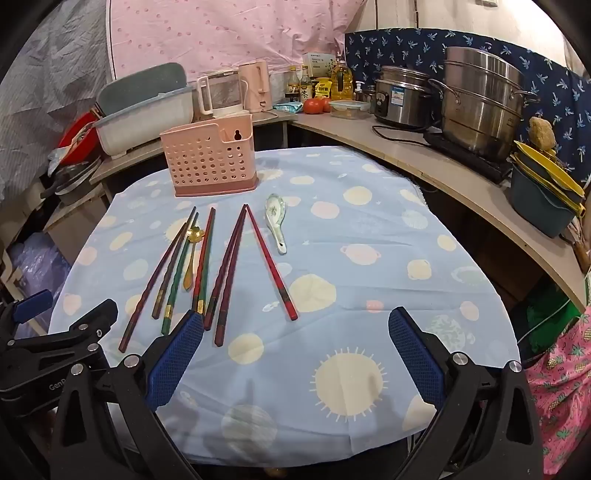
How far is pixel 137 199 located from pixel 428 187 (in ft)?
2.304

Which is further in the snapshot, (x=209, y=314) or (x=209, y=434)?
(x=209, y=314)

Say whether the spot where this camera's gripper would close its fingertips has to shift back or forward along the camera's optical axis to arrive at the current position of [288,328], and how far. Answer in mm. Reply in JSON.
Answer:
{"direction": "forward", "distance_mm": 89}

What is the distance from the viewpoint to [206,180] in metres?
0.421

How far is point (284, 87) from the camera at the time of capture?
1044 millimetres

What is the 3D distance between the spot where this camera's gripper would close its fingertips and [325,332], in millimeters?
100

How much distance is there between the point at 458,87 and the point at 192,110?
90.1 cm

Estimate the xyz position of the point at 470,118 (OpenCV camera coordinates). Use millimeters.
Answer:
(465, -350, 406)

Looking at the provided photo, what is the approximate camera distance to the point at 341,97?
91.6 cm

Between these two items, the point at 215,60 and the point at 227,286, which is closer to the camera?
the point at 227,286

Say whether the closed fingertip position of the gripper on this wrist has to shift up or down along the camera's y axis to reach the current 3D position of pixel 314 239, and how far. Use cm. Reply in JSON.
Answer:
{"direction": "up", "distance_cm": 4.9}

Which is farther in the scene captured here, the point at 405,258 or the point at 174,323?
the point at 405,258

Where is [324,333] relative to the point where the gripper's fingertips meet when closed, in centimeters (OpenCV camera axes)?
(2.6, 4.7, 8.3)

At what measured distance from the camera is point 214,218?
0.371m

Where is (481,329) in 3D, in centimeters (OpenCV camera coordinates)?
(21.9, 9.6, 19.5)

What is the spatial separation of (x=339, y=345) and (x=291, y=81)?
131.9 centimetres

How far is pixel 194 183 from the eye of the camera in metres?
0.422

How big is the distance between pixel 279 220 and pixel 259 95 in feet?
2.604

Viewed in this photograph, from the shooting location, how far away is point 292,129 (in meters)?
0.874

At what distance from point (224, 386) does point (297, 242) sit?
0.674ft

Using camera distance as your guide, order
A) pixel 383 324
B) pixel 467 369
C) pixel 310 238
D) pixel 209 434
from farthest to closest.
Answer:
1. pixel 310 238
2. pixel 383 324
3. pixel 209 434
4. pixel 467 369

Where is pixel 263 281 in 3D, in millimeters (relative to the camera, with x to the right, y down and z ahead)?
(-39, 39, 266)

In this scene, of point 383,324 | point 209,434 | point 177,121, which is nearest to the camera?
point 209,434

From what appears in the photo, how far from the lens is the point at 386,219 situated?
351 millimetres

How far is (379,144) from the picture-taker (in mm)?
570

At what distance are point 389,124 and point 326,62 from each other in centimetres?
69.5

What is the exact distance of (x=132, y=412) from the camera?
0.039m
